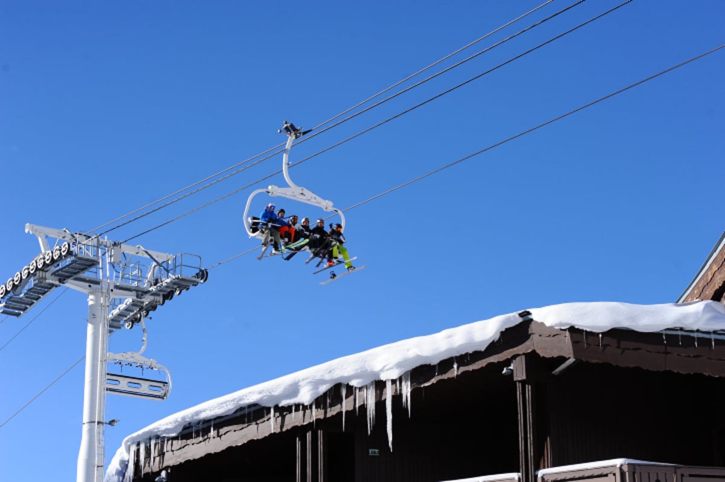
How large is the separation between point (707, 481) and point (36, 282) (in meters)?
18.2

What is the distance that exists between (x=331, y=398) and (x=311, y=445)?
1551 millimetres

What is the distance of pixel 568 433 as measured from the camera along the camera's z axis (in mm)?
16859

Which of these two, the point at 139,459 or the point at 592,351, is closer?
the point at 592,351

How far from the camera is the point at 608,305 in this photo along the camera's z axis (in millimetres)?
15266

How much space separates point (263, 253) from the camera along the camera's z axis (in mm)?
21969

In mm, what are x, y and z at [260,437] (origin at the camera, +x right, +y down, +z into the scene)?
(-1772, 3397, 20281)

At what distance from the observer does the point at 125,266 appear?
29.2 metres

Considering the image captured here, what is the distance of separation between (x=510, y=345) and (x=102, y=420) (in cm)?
1405

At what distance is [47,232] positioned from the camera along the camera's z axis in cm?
2825

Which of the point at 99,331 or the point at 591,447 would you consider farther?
the point at 99,331

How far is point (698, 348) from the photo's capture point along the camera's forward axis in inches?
611

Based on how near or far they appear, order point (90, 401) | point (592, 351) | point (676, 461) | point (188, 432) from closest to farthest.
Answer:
point (592, 351)
point (676, 461)
point (188, 432)
point (90, 401)

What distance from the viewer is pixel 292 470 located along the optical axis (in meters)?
25.8

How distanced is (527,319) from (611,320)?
1.09 metres

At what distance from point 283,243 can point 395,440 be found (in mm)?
4201

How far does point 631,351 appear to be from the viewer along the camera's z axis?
15.3 m

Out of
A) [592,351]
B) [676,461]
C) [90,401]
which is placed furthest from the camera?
[90,401]

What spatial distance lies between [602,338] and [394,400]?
4658 millimetres

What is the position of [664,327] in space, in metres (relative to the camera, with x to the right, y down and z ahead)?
(3.95, 1.13, 15.33)

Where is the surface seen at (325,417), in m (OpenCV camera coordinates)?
(-0.59, 2.83, 18.81)

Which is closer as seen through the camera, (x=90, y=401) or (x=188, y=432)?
(x=188, y=432)

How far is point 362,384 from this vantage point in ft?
58.5
